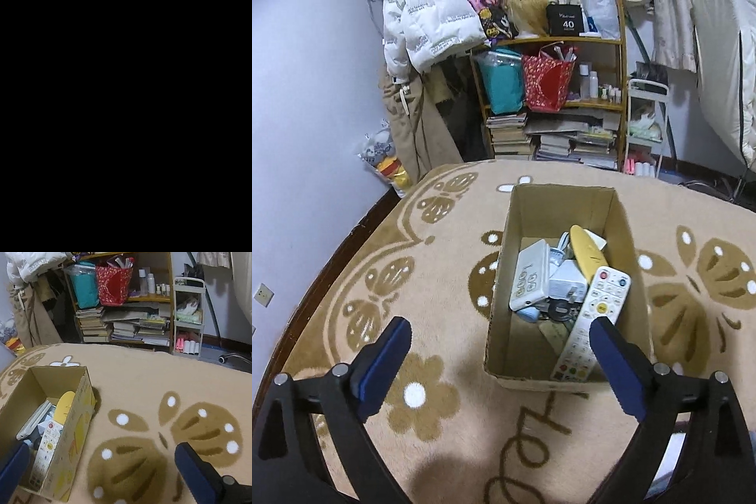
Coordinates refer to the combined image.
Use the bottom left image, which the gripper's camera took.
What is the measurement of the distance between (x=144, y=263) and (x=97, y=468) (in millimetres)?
1200

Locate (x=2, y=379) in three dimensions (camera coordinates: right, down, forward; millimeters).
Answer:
(-457, -3, 523)

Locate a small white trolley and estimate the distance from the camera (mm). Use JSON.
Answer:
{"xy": [189, 317], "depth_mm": 969}

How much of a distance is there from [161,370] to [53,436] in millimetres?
325

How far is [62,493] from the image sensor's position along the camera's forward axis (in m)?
0.21

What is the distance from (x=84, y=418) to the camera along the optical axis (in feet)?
1.04

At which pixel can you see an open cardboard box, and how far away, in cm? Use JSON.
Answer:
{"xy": [72, 456], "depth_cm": 26.0}

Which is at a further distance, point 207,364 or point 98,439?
point 207,364

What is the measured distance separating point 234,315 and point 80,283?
112.7cm

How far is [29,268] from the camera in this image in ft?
2.13

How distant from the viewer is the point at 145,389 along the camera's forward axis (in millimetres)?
417

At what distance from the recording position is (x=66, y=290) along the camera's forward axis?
1151 mm

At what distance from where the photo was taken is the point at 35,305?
1025 mm

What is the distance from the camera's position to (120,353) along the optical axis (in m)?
0.55

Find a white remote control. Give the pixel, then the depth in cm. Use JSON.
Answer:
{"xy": [46, 448], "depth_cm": 24.6}

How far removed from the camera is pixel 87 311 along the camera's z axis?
110.8 cm

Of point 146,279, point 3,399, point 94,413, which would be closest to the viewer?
point 94,413

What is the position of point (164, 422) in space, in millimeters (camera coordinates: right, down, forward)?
(82, 91, 345)

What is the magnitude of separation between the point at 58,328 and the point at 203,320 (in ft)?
3.52

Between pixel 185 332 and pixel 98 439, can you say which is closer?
pixel 98 439
